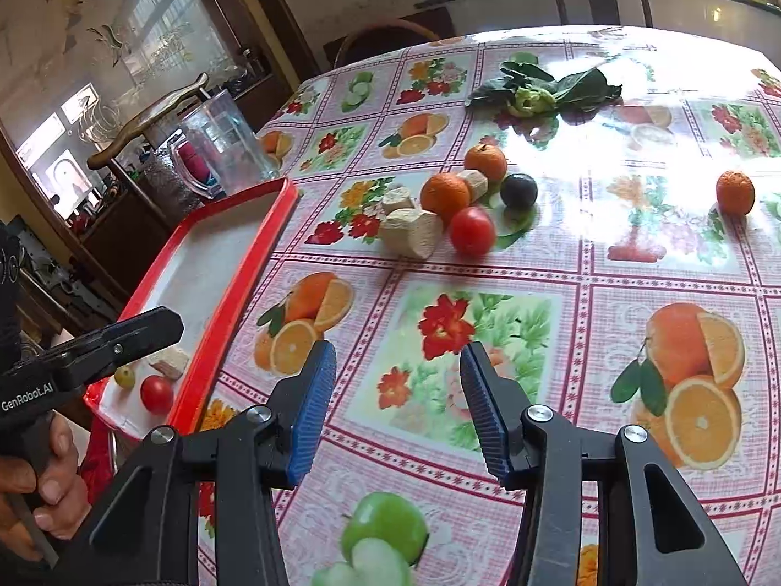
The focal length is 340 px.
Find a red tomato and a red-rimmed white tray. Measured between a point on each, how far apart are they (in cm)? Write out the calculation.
Red tomato: at (473, 232), depth ≈ 20.3 cm
Red-rimmed white tray: at (203, 273), depth ≈ 34.0 cm
Difference in the image plane ≈ 26.5 cm
Depth difference = 34.0 - 20.3 = 13.7 cm
Distance = √(difference in the image plane² + depth difference²) = √(26.5² + 13.7²) = 29.8 cm
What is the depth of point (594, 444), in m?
0.065
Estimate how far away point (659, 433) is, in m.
0.103
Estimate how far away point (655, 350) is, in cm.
12.9
